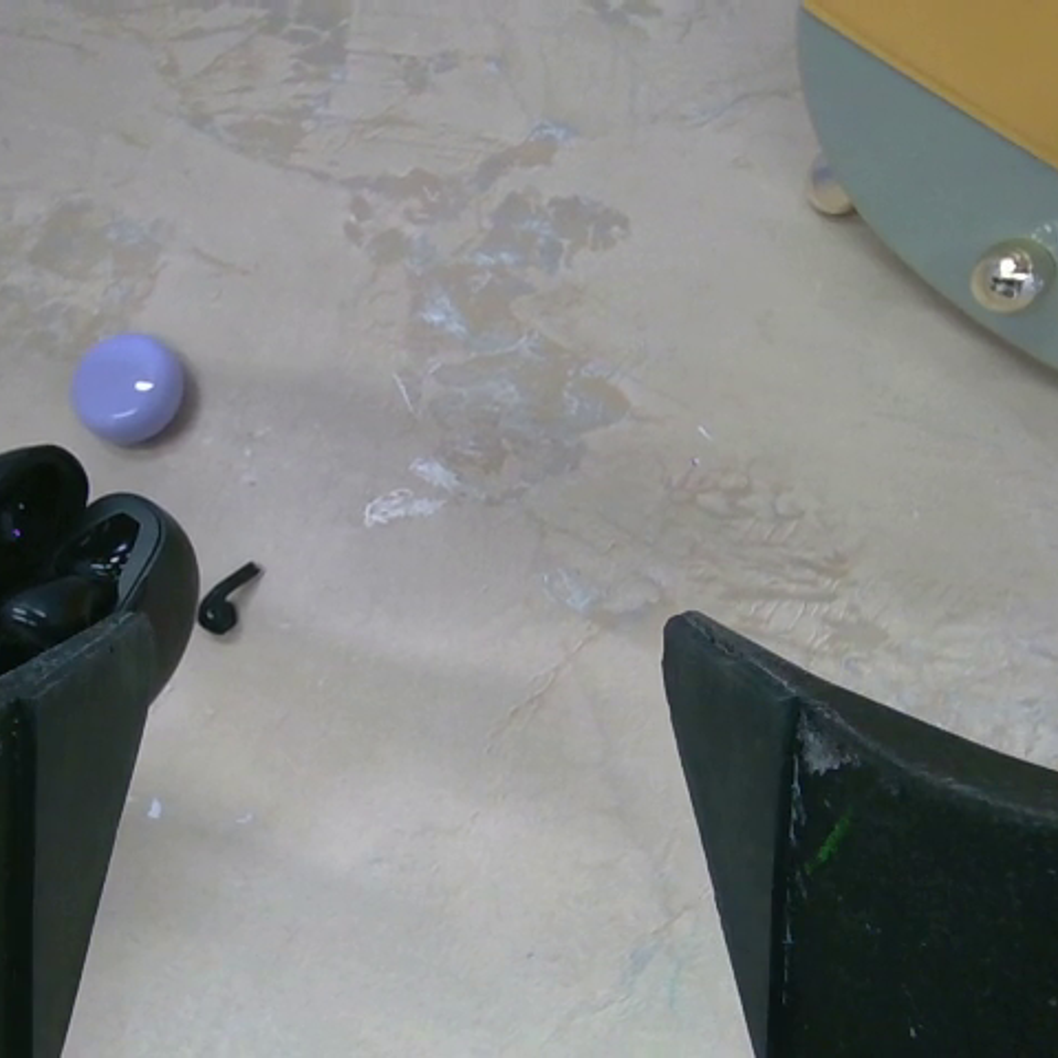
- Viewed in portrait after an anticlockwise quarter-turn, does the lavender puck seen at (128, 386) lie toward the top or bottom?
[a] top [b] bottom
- b
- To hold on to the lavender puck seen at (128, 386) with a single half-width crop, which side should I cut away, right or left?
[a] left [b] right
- b
